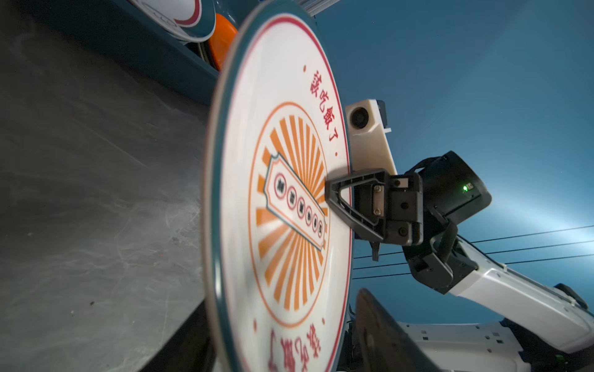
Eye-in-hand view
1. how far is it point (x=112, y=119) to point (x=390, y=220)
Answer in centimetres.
Best guess: 26.7 centimetres.
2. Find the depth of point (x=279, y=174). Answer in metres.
About 0.099 metres.
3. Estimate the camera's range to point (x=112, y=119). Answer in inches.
7.1 inches from the camera.
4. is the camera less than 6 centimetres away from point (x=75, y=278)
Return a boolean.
false
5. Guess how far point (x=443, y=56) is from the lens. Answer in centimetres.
Looks like 55.7 centimetres.
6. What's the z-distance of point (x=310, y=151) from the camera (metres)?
It's roughly 0.138 metres from the lens.
